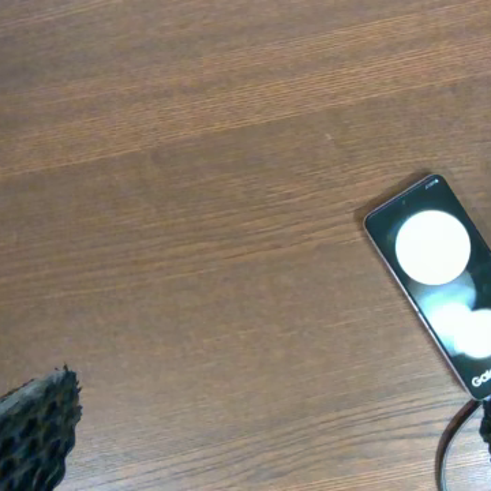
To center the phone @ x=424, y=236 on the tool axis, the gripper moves 101 millimeters right and 69 millimeters down.
